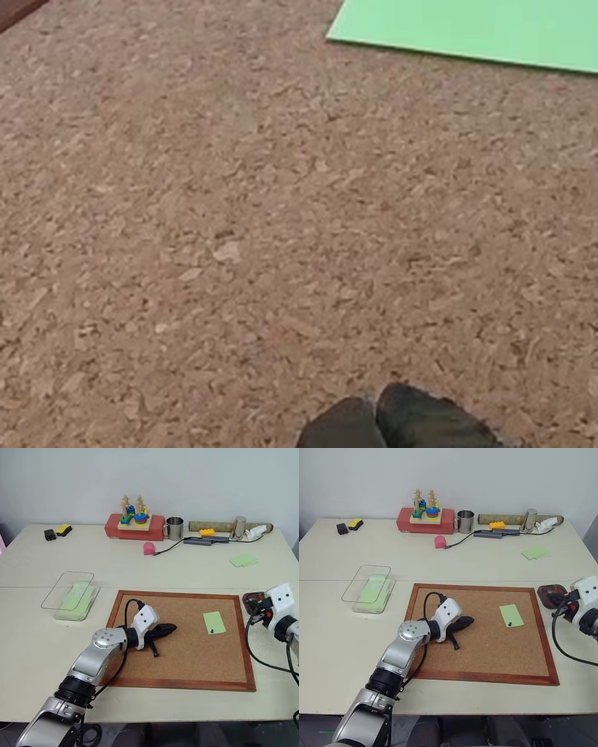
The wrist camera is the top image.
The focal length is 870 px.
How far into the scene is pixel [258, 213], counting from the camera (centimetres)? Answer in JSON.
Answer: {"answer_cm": 14.3}
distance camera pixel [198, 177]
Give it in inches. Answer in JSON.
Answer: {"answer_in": 5.9}
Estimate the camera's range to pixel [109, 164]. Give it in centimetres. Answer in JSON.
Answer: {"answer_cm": 15.5}
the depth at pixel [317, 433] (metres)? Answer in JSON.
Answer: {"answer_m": 0.090}
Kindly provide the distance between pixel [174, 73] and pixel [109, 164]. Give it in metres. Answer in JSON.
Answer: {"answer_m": 0.029}
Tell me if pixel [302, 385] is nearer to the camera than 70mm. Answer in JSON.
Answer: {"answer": false}
